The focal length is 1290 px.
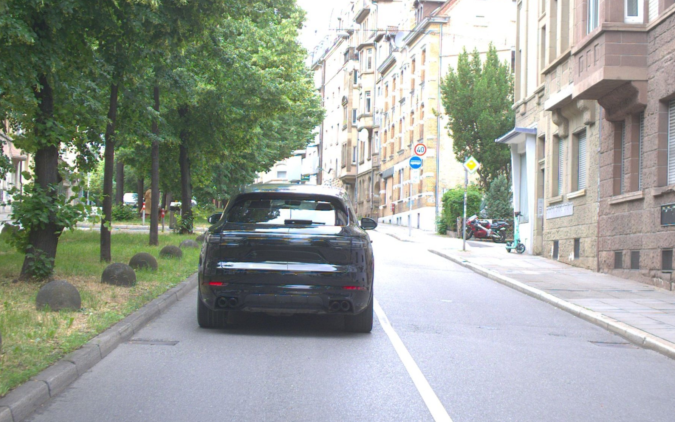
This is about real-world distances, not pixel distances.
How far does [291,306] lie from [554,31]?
2526cm

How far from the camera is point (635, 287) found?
79.4ft

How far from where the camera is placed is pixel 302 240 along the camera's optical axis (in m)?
13.4

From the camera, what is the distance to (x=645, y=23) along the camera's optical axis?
25.2 m

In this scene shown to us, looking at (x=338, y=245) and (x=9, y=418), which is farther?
(x=338, y=245)

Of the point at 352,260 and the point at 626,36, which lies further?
the point at 626,36

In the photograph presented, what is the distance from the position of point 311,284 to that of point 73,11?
5.32 metres

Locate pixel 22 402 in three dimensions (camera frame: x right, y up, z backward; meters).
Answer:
(-2.12, -1.28, -8.70)

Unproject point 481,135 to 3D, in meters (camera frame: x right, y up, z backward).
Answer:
(6.86, 3.57, -61.65)

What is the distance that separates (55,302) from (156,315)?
1439 mm

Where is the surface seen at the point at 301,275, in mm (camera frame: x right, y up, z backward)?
(-371, -666, -13395)

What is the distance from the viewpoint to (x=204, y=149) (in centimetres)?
3876

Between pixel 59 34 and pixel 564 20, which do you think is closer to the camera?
pixel 59 34

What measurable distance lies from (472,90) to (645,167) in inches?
1410

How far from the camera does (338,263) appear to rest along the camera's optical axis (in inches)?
531

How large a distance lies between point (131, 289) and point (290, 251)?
16.9 feet

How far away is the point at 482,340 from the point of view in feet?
48.6

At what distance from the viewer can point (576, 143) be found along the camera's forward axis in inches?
1301

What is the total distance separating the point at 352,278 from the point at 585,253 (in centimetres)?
1937

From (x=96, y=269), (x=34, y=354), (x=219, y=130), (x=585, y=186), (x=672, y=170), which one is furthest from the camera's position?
(x=219, y=130)

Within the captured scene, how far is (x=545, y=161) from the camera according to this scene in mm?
37581

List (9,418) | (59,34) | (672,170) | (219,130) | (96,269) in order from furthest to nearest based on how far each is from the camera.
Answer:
(219,130) > (672,170) > (96,269) > (59,34) > (9,418)

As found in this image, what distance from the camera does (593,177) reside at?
32.1 m
